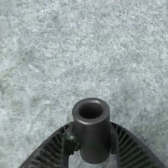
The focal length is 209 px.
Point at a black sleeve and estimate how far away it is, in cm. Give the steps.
Location: (92, 128)
Endpoints: (74, 131), (110, 130)
Size in pixels = √((110 − 74)² + (131 − 130)²) = 36 px
Real size ≈ 1.9 cm
Depth = focal length × real size ÷ size in pixels = 209 × 1.9 ÷ 36 = 11.0 cm
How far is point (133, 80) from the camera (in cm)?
15.3
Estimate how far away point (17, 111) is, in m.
0.146
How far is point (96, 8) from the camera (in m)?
0.172
